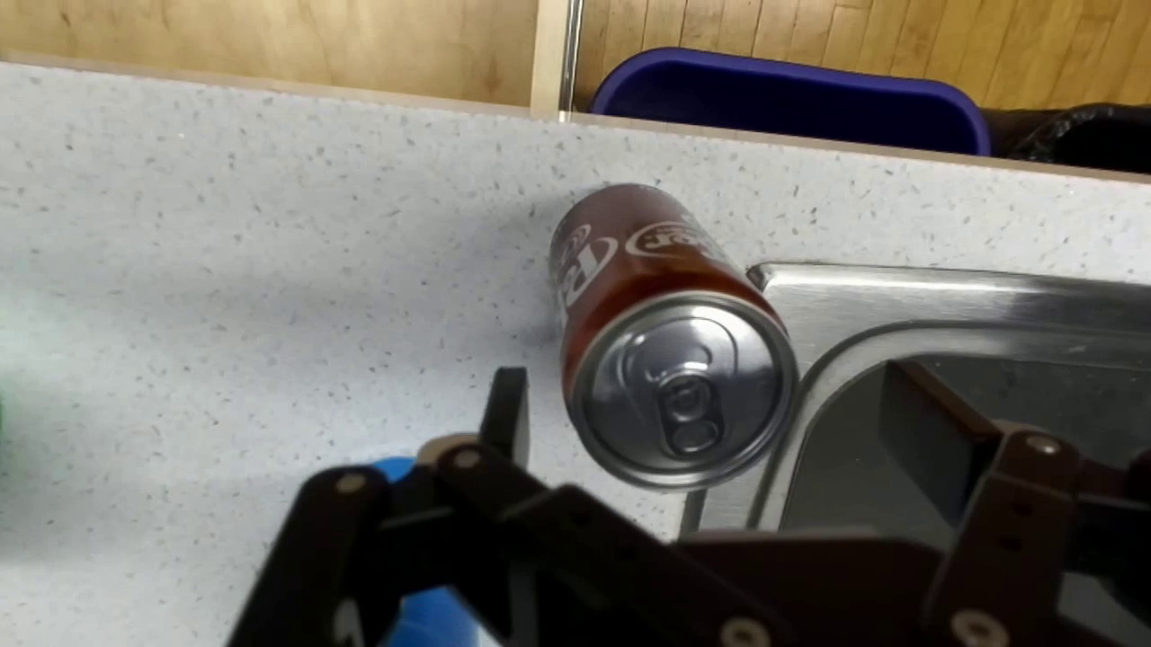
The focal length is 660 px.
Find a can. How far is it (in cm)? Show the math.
Location: (677, 358)
Edge pixels: (571, 418), (738, 268)
Apparent span = √((738 − 571)² + (418 − 268)²) = 224 px
Physical span ≈ 5.6 cm
Distance = focal length × physical span / apparent span = 660 × 5.6 / 224 = 16.5 cm
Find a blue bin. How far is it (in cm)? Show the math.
Location: (685, 86)
Edge pixels: (606, 77), (984, 120)
Apparent span = √((984 − 606)² + (120 − 77)²) = 380 px
Physical span ≈ 36.1 cm
Distance = focal length × physical span / apparent span = 660 × 36.1 / 380 = 62.7 cm
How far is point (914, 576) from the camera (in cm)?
9.0
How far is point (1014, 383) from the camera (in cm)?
30.4
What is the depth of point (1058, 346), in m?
0.298
